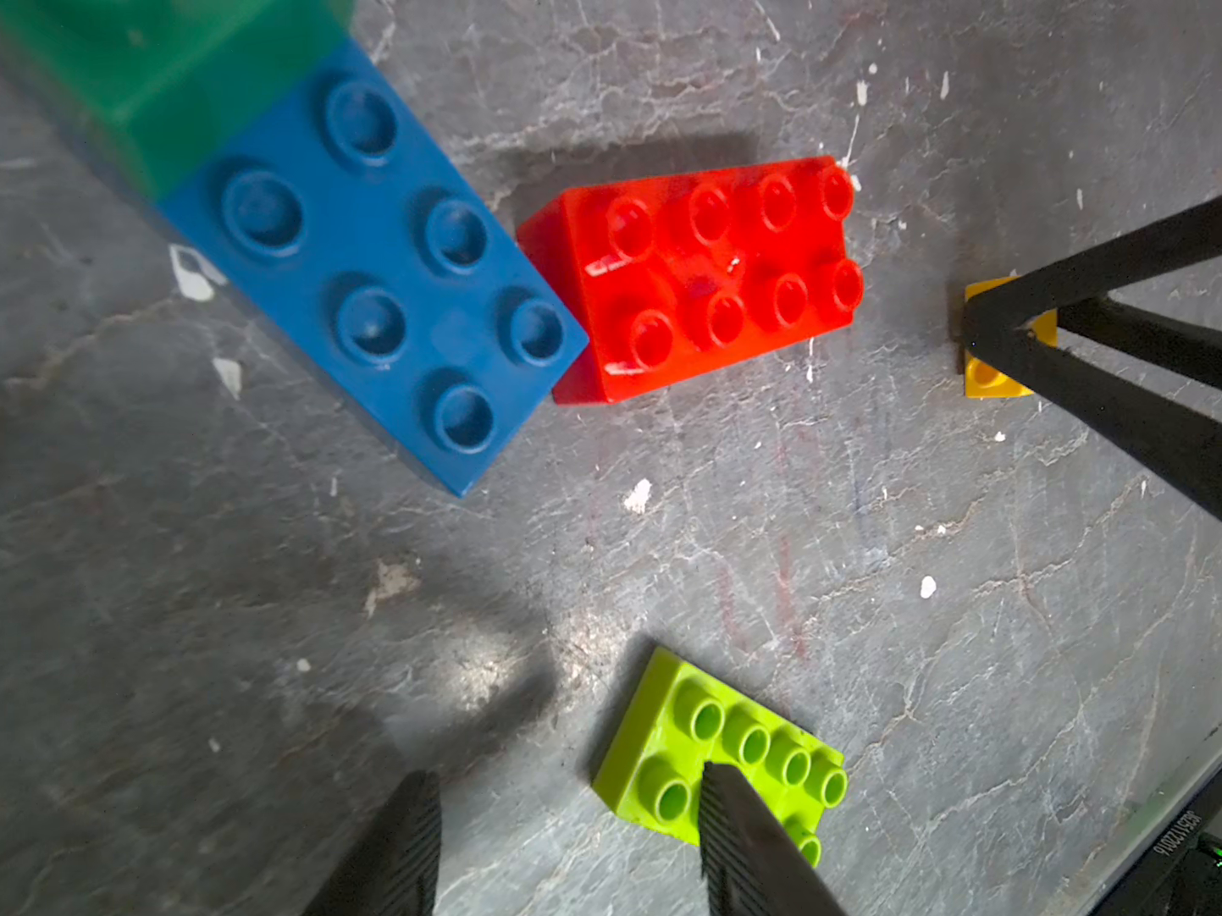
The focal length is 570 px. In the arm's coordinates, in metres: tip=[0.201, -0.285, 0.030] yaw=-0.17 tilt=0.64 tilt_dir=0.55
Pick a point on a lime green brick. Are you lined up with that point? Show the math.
Lime green brick: pixel (738, 730)
Where the gripper would land if lowered vertically: (523, 753)
Offset right in the picture ≈ 0.045 m
Offset up in the picture ≈ 0.001 m
Picture right, in the arm's axes = (cos(yaw), sin(yaw)) = (cos(-0.17), sin(-0.17)) = (0.986, -0.169)
Picture up, in the arm's axes = (-sin(yaw), cos(yaw)) = (0.169, 0.986)
Move = offset right · picture right + offset up · picture up = 0.045 · (0.986, -0.169) + 0.001 · (0.169, 0.986) = (0.045, -0.007) m
Goal = tip + move = (0.201, -0.285) + (0.045, -0.007) = (0.246, -0.292) m
Length of the move = √(0.045² + (-0.007)²) = 0.046 m
Lined up (within 0.02 m)? 0.046 ≥ 0.02, so no
